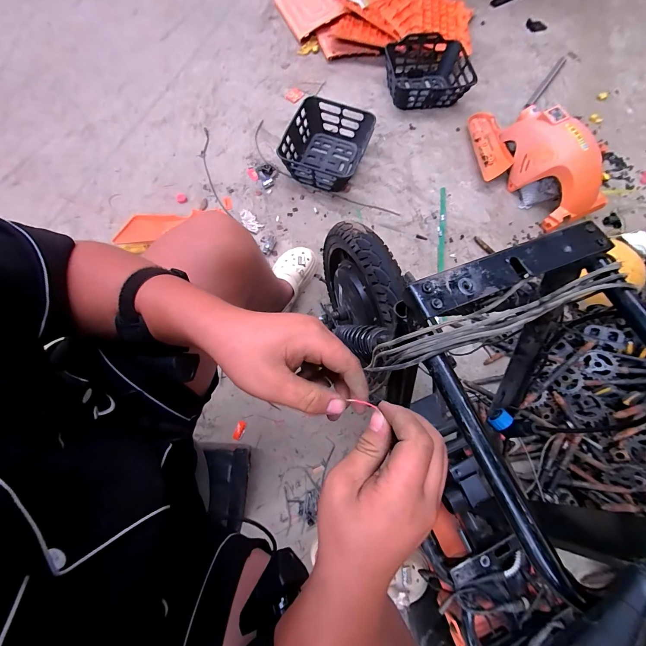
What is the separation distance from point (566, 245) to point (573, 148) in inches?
40.75

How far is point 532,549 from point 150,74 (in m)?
1.826

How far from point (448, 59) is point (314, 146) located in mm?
791

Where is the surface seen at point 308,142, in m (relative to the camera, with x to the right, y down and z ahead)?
(-0.059, -0.711, 1.159)

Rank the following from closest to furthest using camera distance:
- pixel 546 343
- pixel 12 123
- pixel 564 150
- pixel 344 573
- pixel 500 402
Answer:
pixel 344 573
pixel 546 343
pixel 500 402
pixel 564 150
pixel 12 123

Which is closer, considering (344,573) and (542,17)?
(344,573)

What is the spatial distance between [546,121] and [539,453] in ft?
3.552

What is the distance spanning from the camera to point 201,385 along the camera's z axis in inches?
17.77

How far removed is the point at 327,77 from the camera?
51.75 inches

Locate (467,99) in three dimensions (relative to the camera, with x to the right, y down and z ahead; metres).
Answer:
(0.645, -0.996, 1.311)

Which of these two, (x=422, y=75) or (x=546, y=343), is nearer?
(x=546, y=343)

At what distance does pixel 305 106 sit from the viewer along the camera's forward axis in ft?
3.654

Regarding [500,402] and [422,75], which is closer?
[500,402]

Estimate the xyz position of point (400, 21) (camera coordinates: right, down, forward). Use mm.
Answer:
(352, -1366, 1337)

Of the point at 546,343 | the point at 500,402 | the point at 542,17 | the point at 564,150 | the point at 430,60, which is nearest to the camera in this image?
the point at 546,343

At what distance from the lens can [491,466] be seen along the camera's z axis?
0.219 meters

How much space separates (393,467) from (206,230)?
0.346 metres

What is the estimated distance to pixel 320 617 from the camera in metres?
0.201

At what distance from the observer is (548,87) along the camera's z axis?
1.404 metres

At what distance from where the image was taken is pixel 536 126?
1043 millimetres

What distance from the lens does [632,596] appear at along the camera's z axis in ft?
0.586

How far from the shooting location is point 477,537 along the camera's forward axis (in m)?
0.514

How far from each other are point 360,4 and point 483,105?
2.522ft
